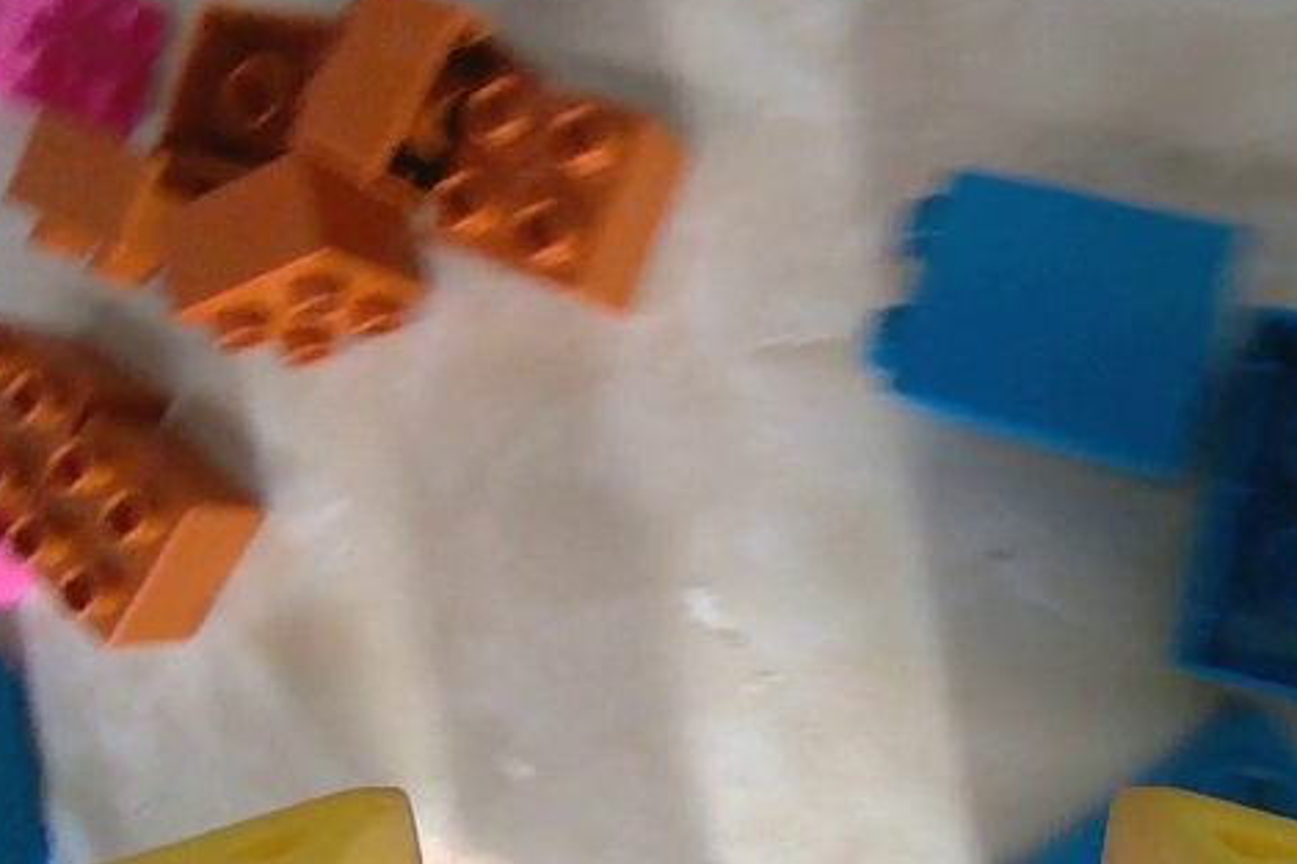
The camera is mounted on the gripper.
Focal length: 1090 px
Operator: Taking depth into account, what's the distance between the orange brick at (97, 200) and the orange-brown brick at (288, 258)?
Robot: approximately 0.044 metres
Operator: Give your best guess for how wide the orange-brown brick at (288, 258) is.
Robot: approximately 0.040 metres
